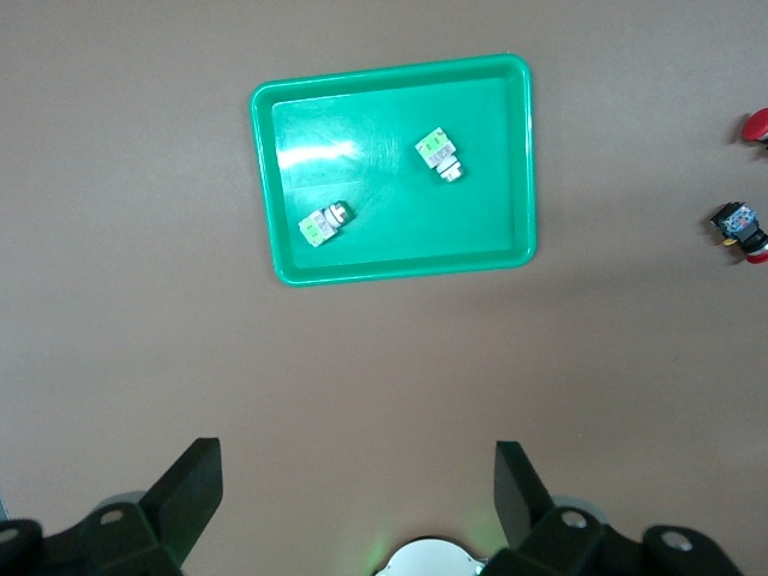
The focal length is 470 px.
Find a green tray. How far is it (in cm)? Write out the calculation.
Position in the image: (337, 135)
Opposite edges: (261, 184), (531, 158)
Size in the image = sqrt((531 - 261)**2 + (184 - 158)**2) = 271 px
Actual size ~ 33.5 cm
Distance from the camera = focal length * actual size / size in the image = 470 * 33.5 / 271 = 58.1 cm
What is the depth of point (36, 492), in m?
0.726
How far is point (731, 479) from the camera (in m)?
0.683
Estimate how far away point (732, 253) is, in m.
0.606
